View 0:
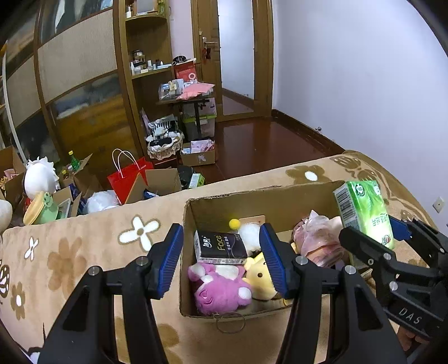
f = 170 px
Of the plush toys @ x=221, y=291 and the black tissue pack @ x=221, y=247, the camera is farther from the black tissue pack.
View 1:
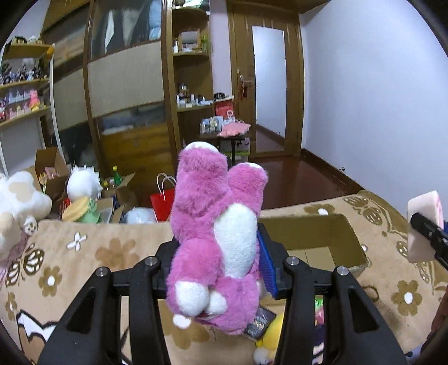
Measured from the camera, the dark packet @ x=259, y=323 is 8.5 inches away.
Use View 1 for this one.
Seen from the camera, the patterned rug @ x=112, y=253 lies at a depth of 14.9 inches.
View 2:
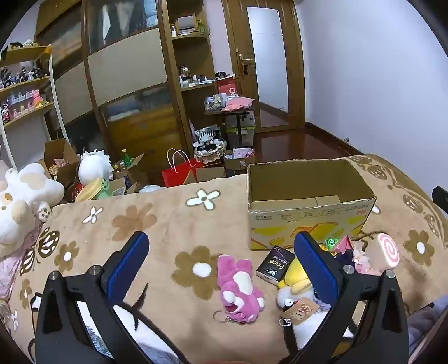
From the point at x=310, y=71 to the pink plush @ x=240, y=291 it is 91.8 inches.
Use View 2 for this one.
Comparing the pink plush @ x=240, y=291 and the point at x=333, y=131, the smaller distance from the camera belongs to the pink plush @ x=240, y=291.
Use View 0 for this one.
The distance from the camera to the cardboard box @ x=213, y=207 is 8.9 inches.
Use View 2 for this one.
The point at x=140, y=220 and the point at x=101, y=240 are 5.2 inches apart.
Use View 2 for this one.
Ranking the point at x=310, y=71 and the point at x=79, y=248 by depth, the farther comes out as the point at x=310, y=71.
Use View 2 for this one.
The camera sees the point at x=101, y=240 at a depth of 14.4 inches.
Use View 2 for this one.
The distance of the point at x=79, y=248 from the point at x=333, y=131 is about 87.4 inches.
